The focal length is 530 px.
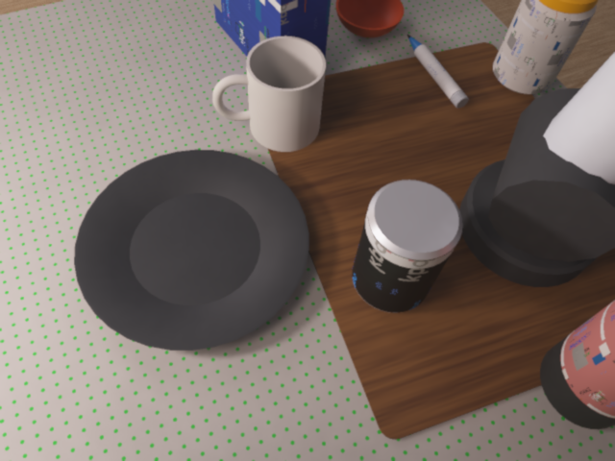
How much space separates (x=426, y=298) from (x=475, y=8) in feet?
1.483

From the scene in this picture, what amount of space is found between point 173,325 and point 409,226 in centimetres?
21.7

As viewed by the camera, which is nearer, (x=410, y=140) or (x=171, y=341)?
(x=171, y=341)

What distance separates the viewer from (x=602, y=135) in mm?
378

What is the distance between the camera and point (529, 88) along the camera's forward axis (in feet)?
2.064

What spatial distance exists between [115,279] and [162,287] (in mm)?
42

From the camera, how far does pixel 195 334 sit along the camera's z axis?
1.484 ft

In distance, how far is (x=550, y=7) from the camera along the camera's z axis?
0.547 meters

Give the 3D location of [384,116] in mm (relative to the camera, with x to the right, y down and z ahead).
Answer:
(89, -131, 613)

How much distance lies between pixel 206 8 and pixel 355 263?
0.429 metres

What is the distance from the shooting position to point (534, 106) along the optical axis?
1.558 feet

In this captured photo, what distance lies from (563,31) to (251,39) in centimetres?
33.9

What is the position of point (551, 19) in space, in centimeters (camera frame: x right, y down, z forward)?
(25.3, -21.9, 55.3)

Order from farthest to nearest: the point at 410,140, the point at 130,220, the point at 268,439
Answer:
the point at 410,140, the point at 130,220, the point at 268,439

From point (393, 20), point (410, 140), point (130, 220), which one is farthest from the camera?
point (393, 20)

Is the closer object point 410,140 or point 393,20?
point 410,140

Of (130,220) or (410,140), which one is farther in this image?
(410,140)

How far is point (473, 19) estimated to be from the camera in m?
0.717

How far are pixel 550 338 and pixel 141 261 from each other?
14.97 inches

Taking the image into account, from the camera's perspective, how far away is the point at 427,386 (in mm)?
454

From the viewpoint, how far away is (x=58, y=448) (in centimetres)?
41.6

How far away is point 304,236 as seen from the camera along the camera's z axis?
505mm

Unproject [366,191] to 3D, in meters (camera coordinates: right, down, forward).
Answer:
(0.062, -0.041, 0.557)
